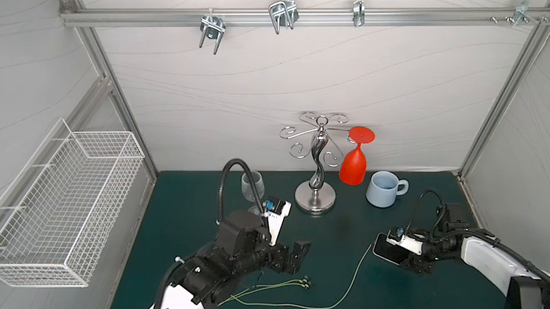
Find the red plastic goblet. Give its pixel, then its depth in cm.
(353, 164), 99.3 cm
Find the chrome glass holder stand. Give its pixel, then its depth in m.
(317, 197), 1.158 m
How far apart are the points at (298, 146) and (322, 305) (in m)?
0.440
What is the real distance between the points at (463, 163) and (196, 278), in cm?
110.5
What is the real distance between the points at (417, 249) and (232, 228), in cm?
52.3
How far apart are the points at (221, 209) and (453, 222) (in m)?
0.532
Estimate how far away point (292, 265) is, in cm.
65.3
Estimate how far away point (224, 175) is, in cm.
52.6
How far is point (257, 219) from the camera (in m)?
0.568
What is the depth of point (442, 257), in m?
0.785
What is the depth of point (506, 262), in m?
0.551
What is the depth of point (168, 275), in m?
0.517
